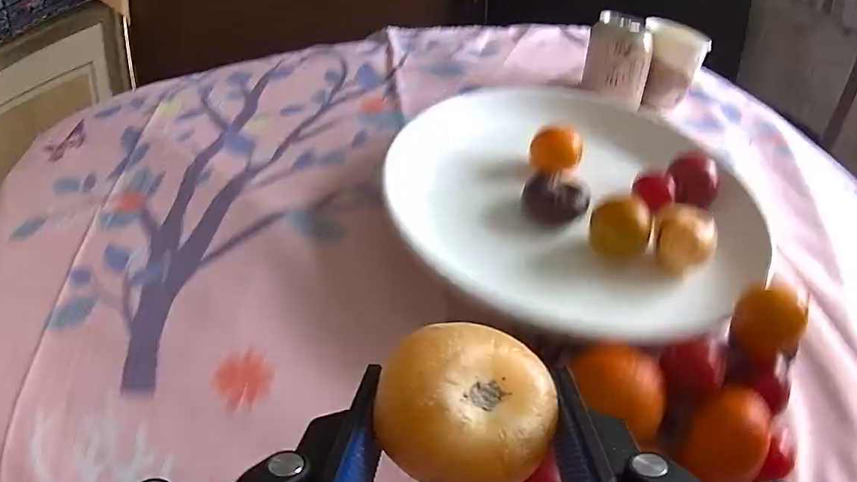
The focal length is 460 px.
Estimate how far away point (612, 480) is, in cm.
7.4
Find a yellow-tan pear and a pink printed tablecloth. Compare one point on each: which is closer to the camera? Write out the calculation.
Yellow-tan pear: at (467, 408), depth ≈ 9.1 cm
Pink printed tablecloth: at (98, 371), depth ≈ 18.5 cm
Compare the depths: 9.1 < 18.5
Answer: yellow-tan pear
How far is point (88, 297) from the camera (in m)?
0.218
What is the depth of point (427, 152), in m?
0.301
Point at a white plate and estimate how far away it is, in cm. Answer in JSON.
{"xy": [458, 229], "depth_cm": 26.9}
